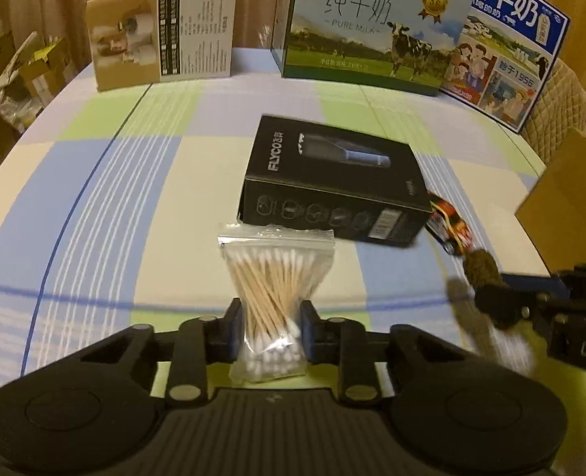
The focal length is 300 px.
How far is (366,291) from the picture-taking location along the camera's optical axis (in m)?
0.193

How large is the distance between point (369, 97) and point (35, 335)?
445 mm

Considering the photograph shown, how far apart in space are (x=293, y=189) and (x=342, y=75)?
0.973 ft

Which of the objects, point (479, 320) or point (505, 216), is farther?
point (505, 216)

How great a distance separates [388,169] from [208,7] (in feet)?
0.913

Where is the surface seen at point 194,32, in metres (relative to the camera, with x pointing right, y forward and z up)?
(-0.113, 0.285, 0.245)

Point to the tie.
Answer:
(481, 270)

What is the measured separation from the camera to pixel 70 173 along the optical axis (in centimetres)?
21.2

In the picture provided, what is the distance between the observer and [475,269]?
0.165 meters

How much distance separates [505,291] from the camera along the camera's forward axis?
0.138m

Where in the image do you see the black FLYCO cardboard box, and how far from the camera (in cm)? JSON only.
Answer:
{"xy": [335, 184], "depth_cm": 18.4}

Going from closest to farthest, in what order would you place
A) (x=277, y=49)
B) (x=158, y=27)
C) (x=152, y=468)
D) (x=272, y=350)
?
(x=152, y=468), (x=272, y=350), (x=158, y=27), (x=277, y=49)

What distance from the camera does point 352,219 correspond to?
0.195 metres

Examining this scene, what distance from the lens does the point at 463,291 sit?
8.04 inches

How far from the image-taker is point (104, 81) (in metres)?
0.289

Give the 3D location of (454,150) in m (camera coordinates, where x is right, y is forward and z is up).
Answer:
(0.207, 0.334, 0.109)

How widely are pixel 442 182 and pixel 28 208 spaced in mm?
394

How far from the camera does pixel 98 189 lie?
8.15 inches

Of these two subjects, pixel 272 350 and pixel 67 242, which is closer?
pixel 272 350
